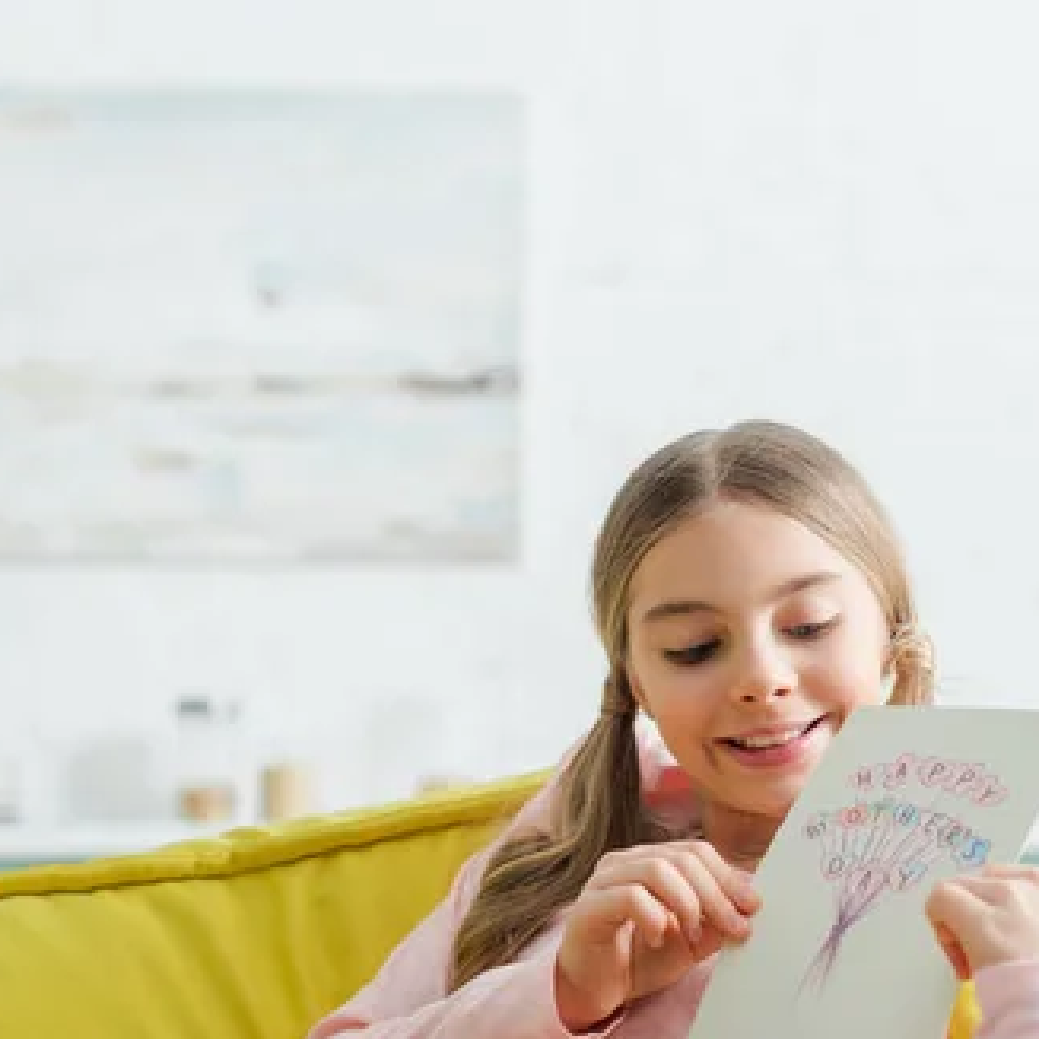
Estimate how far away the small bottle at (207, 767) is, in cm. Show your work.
Edges: (206, 694), (208, 825)
Physical span ~ 21.2 cm
Span in the image = sqrt((208 - 206)**2 + (825 - 694)**2) = 131 px
Focal length ~ 2230 px
Depth = focal length * physical span / span in the image = 2230 * 21.2 / 131 = 360.9 cm
